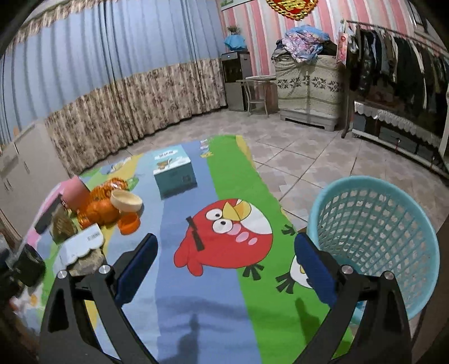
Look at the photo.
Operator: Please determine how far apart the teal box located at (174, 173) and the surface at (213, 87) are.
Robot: 9.2 feet
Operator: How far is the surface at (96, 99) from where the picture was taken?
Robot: 5.0 feet
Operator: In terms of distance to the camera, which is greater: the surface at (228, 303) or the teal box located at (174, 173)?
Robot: the teal box located at (174, 173)
